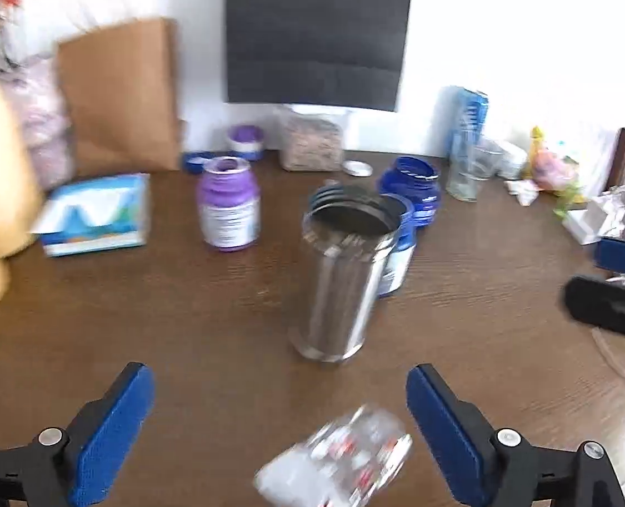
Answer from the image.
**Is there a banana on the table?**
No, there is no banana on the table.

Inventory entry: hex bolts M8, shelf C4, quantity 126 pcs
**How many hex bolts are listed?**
126 pcs

**Looking at this photo, what's the depth of the steel cup @ x=340, y=274 in centimetres? Number only.**
22.8

**Let me know the depth of the brown table @ x=170, y=319. [centimetres] Number only.**
31.6

**Of the two, the spot at pixel x=211, y=330 and the spot at pixel x=367, y=430, which one is farther back?**
spot at pixel x=211, y=330

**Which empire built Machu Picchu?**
The Inca Empire

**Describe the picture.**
A robot gripper reaches over a brown table holding a shiny metal container, purple and blue jars, a clear plastic packet and assorted items near a white wall.

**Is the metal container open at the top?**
Yes, it's open.

